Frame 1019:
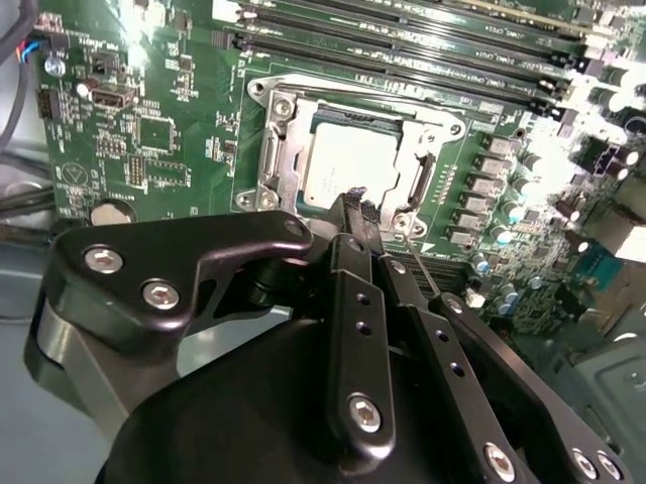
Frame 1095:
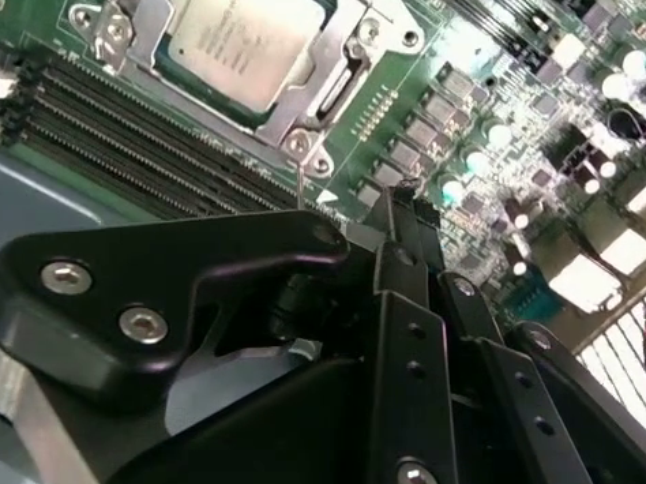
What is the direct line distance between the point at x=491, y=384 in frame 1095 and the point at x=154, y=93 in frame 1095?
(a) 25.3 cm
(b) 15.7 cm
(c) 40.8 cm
b
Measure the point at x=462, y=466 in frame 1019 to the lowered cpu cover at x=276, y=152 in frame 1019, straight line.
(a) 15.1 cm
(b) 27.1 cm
a
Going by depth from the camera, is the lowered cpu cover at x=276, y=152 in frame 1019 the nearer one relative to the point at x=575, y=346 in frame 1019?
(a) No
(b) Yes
b
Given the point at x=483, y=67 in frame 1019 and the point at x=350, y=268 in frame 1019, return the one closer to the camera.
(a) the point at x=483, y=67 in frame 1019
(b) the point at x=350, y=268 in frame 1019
b
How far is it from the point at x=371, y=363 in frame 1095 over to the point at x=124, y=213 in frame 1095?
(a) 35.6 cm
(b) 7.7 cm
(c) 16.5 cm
c
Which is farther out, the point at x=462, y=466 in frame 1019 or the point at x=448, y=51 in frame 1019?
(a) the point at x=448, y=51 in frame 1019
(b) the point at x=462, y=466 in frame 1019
a
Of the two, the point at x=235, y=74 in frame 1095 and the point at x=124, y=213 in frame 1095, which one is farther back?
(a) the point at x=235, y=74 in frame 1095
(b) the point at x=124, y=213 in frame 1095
b
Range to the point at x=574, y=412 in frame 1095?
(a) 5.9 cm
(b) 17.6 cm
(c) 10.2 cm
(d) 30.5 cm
c
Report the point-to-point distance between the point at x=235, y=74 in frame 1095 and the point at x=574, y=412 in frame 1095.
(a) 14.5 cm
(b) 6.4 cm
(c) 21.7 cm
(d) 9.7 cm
a
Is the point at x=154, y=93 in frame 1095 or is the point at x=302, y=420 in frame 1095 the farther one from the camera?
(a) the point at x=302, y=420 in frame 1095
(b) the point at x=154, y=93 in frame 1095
b
